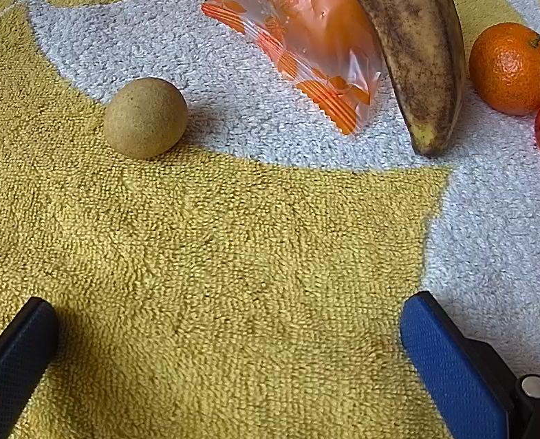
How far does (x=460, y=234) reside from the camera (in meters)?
0.131

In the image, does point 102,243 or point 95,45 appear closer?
point 102,243

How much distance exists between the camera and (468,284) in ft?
0.395

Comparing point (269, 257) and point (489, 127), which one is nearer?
point (269, 257)

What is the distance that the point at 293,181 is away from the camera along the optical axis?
0.451ft

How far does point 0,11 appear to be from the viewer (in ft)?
0.574

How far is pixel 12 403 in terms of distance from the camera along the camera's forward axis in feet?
0.250

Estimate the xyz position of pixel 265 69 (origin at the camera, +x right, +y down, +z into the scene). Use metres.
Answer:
(-0.001, -0.060, 0.163)

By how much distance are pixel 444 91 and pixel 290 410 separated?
0.334 feet

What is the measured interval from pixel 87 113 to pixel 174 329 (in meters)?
0.091

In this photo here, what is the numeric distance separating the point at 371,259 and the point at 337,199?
0.074 ft

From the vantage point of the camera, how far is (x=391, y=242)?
12.8 cm

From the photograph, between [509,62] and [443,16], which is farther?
[509,62]

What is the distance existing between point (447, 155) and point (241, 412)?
0.112 m

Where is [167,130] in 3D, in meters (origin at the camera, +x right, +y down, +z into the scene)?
(-0.033, -0.028, 0.130)

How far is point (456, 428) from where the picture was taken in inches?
3.11

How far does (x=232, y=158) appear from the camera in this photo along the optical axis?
0.140 metres
